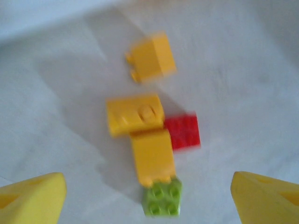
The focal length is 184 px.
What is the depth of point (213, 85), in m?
0.191
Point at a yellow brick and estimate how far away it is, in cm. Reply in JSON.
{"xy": [152, 156], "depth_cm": 14.9}
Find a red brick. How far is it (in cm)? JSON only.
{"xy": [183, 131], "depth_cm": 16.3}
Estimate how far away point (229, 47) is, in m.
0.194
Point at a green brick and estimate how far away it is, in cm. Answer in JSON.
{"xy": [162, 198], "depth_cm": 16.5}
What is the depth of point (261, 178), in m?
0.081
